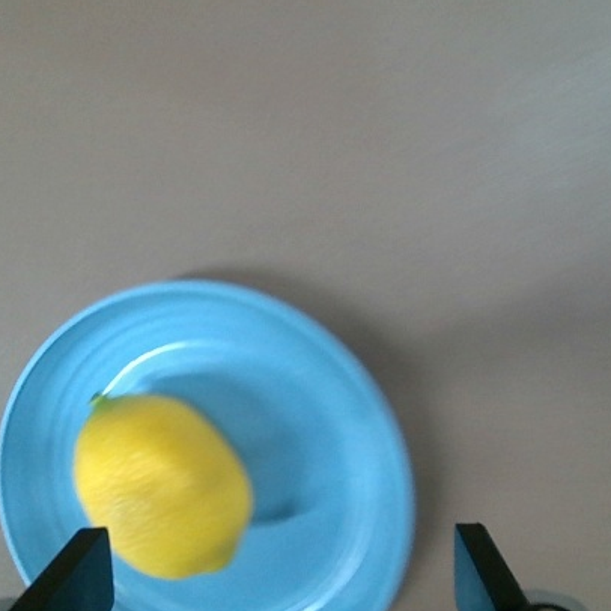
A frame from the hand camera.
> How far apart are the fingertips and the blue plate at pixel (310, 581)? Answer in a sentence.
Measured from the fingertips, the blue plate at pixel (310, 581) is 0.13 m away.
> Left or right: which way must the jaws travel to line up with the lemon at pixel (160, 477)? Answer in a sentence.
With respect to the fingers, the lemon at pixel (160, 477) is located on the left.
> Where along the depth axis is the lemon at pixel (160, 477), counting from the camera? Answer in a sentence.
From the lens, the lemon at pixel (160, 477) is about 0.23 m away.
